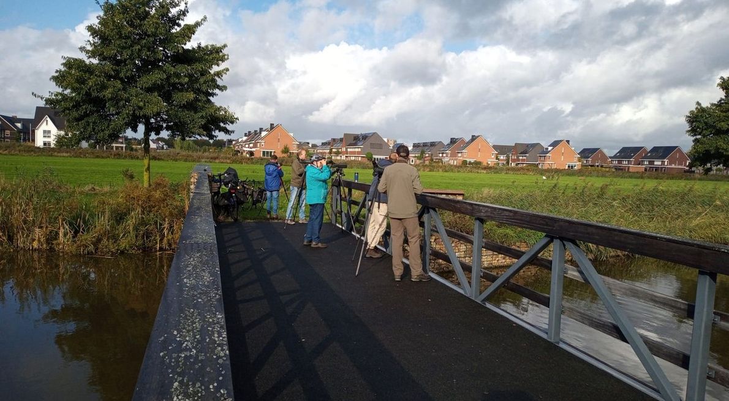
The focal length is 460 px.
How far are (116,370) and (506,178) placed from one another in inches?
1853

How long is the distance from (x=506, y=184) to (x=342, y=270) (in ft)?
109

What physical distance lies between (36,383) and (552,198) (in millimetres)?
16250

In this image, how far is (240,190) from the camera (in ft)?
40.9

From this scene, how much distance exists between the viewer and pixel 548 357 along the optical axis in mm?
3805

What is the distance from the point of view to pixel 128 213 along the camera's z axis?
11102 mm

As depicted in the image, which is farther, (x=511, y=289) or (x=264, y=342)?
(x=511, y=289)

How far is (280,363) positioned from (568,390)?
2079mm

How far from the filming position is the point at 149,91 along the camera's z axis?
1734 centimetres

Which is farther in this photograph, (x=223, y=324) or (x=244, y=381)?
(x=244, y=381)

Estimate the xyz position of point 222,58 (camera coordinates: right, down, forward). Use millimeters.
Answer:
(-5853, -5853, 19156)

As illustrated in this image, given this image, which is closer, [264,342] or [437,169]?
[264,342]

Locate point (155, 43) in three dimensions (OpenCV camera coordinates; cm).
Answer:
(-787, -589, 1745)

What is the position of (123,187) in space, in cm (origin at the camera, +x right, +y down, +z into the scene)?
(-602, -31, 1159)

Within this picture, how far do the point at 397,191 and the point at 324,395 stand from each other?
3.32 metres

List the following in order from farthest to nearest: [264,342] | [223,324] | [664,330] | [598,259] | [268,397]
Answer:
1. [598,259]
2. [664,330]
3. [264,342]
4. [268,397]
5. [223,324]

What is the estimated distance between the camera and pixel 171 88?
59.3ft

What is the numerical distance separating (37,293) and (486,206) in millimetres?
7969

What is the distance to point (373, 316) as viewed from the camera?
4719 millimetres

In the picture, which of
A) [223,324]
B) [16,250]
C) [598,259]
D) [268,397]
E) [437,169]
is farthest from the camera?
[437,169]

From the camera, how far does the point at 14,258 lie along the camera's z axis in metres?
9.93

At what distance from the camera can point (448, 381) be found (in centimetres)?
334

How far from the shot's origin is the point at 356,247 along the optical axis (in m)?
7.95
